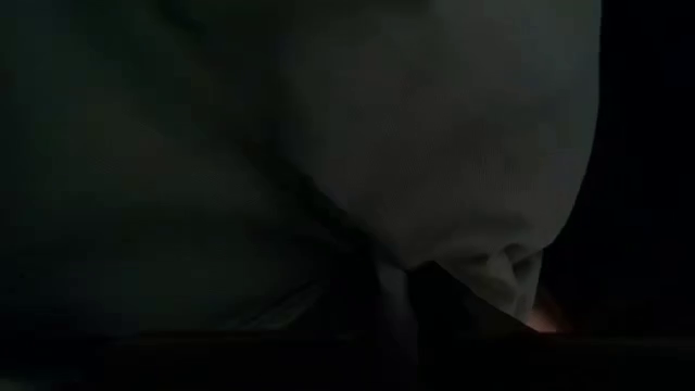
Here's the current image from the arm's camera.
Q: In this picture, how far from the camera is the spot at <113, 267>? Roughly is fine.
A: Approx. 4 inches.
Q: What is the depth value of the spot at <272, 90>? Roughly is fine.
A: Approx. 4 inches.
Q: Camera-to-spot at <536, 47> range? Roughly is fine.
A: Approx. 4 inches.
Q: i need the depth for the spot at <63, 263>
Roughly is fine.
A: Approx. 3 inches.
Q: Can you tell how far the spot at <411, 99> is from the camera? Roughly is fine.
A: Approx. 4 inches.
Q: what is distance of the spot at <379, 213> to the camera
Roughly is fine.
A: Approx. 4 inches.
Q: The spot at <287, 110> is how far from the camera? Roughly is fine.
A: Approx. 4 inches.
